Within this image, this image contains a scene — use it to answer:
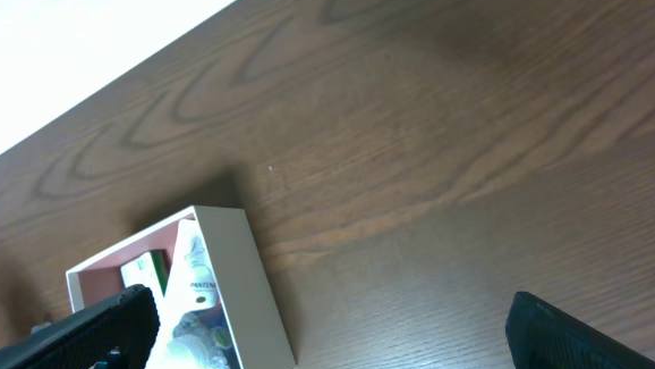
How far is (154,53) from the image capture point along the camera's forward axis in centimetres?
51.8

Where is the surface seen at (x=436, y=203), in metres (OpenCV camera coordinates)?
(0.109, 0.019, 0.367)

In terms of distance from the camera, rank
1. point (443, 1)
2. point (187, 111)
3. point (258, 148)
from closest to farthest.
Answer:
point (443, 1), point (258, 148), point (187, 111)

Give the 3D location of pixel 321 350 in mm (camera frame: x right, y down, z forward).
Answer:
(-7, 177, 392)

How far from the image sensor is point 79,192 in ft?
1.78

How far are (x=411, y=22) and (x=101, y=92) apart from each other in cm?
45.9

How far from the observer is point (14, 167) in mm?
600

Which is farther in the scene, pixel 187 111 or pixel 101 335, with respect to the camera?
pixel 187 111

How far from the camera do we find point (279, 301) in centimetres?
41.5

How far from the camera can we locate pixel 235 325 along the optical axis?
1.098ft

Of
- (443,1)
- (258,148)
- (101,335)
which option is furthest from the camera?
(258,148)

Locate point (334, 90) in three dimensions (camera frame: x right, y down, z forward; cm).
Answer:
(0.8, -10.7, 41.8)

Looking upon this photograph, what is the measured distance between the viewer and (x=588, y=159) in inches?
12.85

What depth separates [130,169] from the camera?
20.17 inches

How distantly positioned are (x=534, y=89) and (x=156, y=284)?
1.521 ft

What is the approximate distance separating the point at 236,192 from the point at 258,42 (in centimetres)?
18.9

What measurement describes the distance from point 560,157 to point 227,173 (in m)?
0.36

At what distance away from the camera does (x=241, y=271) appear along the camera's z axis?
15.01 inches

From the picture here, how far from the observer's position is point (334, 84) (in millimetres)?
419

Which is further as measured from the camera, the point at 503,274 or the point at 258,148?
the point at 258,148

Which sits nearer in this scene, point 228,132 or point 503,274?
point 503,274

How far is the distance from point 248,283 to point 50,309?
14.66 inches

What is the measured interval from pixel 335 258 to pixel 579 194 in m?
0.24
